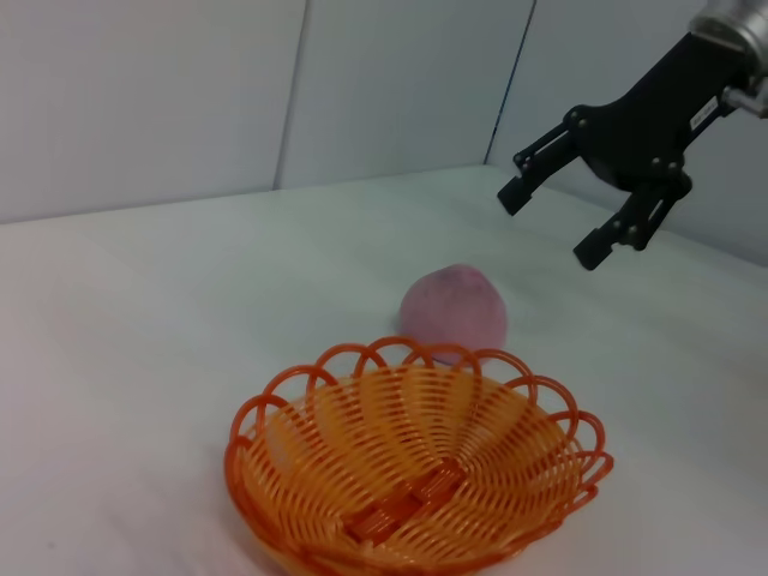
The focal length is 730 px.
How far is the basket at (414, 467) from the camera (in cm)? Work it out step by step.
Real span ≈ 15.5 cm
Edges: (226, 456), (610, 456)
Span in pixels = 610 − 226 = 384 px
Distance = focal length × real span / span in pixels = 730 × 15.5 / 384 = 29.5 cm
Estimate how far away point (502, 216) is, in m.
0.73
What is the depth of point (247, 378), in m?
0.37
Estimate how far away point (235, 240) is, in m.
0.52
